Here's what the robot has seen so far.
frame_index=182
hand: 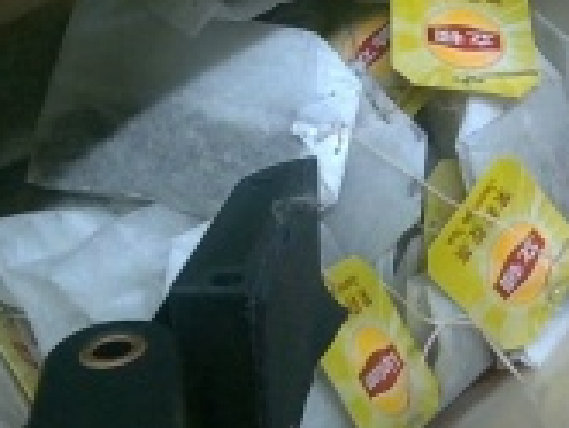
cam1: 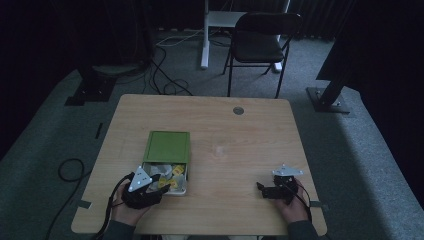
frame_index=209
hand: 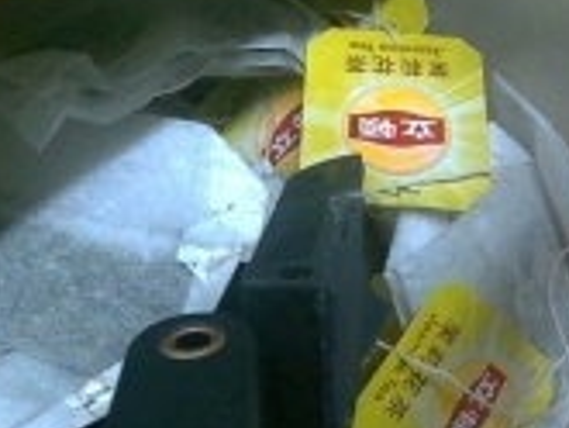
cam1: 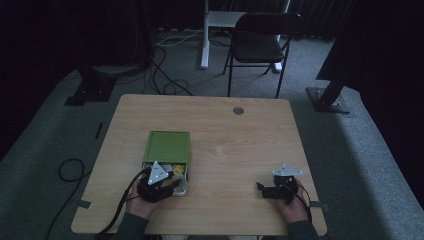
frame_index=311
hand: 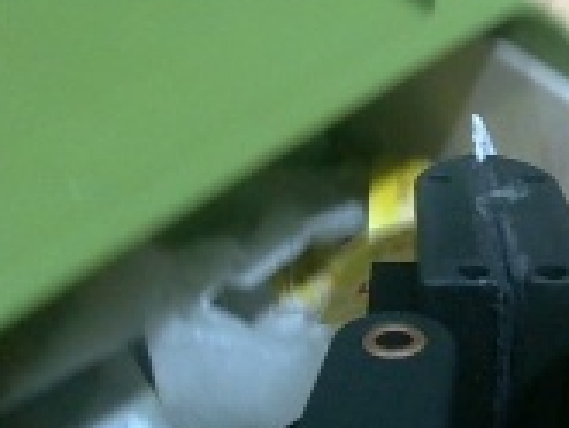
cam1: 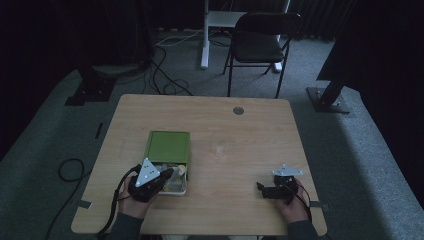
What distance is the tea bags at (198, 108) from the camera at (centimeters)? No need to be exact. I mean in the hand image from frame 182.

14 cm.

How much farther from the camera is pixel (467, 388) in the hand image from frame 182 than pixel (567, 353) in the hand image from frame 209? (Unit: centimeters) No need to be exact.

3 cm.

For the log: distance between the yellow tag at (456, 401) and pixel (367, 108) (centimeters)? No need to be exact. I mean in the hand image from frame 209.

5 cm.

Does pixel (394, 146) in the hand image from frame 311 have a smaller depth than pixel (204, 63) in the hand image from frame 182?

No.

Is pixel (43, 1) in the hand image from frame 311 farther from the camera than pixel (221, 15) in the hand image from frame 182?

Yes.

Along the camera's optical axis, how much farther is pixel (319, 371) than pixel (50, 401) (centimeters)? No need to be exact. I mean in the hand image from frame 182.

6 cm.

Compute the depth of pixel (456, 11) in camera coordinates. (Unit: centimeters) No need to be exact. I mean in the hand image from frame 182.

14 cm.

